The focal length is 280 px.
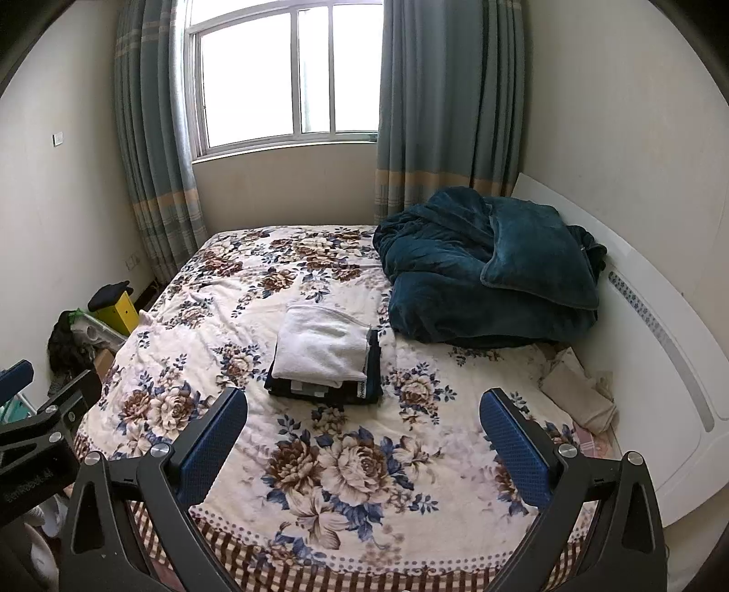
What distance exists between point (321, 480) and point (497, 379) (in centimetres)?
65.5

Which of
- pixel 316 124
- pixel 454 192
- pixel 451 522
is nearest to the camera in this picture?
pixel 451 522

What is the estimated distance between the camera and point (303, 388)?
78.2cm

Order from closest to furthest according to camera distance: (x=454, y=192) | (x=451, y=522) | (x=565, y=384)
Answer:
(x=451, y=522) → (x=565, y=384) → (x=454, y=192)

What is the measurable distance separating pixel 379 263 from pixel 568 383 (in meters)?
0.998

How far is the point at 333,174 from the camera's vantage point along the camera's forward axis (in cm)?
166.0

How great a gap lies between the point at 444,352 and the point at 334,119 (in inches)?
63.48

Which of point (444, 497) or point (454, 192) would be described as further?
point (454, 192)

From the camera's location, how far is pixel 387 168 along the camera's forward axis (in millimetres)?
1567

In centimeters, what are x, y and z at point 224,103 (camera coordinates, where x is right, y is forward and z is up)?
(-103.0, 148.9, 151.8)

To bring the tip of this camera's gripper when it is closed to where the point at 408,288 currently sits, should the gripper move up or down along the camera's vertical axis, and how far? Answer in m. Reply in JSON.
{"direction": "up", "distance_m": 0.106}

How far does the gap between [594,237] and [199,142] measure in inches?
100.79

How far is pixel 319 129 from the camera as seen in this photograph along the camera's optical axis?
1.649 metres

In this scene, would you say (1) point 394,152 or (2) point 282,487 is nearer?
(2) point 282,487

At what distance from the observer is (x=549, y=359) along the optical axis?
0.893 metres

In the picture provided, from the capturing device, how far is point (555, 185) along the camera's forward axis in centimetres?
110.6

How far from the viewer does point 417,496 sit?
0.590m

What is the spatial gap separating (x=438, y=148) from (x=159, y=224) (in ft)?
6.866

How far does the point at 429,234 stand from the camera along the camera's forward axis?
3.561 feet

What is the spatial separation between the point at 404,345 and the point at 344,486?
21.24 inches

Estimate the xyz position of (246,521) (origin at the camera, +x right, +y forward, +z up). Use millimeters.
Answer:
(-291, 504, -535)

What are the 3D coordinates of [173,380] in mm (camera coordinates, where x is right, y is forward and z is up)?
(-682, 818, -262)

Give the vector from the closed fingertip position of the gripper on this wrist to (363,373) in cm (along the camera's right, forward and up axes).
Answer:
(0.0, 67.5, -15.6)

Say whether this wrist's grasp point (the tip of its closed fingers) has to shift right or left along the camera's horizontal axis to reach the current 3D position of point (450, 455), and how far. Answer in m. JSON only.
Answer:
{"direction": "right", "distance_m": 0.241}

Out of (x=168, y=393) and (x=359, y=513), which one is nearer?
(x=359, y=513)

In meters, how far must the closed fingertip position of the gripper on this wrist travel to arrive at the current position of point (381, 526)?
0.634

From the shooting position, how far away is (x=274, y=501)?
0.560 metres
